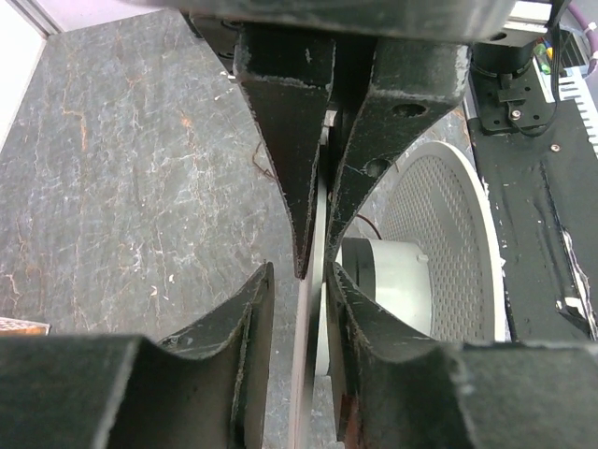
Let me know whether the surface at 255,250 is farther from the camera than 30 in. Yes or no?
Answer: No
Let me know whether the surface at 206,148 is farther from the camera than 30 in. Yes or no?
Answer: No
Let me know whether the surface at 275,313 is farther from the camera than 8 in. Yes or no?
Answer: Yes
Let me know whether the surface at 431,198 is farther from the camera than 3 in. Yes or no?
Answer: Yes
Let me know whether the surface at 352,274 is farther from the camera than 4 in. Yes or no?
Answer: Yes
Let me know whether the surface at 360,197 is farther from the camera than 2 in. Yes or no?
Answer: Yes
